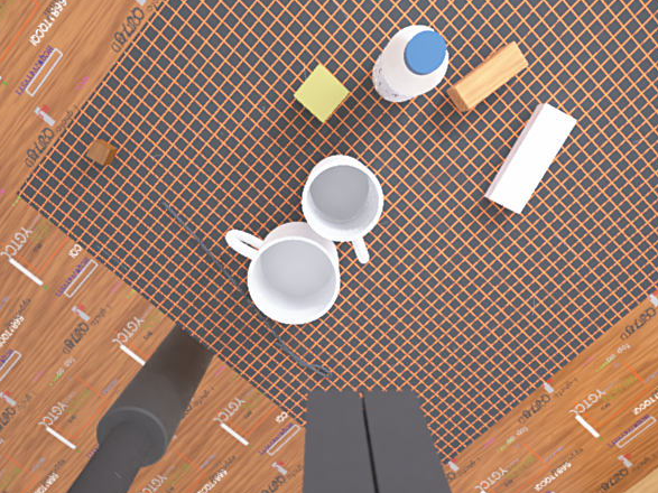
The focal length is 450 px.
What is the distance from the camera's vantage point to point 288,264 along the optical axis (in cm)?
51.7

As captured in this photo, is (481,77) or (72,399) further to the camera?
(72,399)

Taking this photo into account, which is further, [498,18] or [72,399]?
[72,399]

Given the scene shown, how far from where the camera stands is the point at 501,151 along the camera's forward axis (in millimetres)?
493

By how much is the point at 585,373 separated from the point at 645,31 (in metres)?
1.100

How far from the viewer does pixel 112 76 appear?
1.546ft

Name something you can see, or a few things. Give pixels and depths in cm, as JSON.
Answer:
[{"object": "mug", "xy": [342, 201], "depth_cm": 50.0}, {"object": "block", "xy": [487, 77], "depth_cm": 44.3}, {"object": "cube", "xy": [321, 93], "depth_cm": 44.0}, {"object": "bottle", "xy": [410, 64], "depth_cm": 34.2}]

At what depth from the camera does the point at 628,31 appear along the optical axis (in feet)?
1.525

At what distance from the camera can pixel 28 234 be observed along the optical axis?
3.909ft

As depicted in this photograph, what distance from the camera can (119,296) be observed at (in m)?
1.235

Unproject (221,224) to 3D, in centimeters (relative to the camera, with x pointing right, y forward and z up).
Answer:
(-12.2, 51.0, 2.5)

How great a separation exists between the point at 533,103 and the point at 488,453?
1206mm

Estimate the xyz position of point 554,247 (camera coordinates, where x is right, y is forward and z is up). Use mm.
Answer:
(257, 519, -1)

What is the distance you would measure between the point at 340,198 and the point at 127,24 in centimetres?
88.8

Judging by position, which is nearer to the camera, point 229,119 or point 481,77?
point 481,77

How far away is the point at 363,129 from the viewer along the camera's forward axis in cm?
48.6

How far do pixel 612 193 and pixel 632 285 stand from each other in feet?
0.376

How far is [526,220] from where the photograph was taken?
51.1 cm
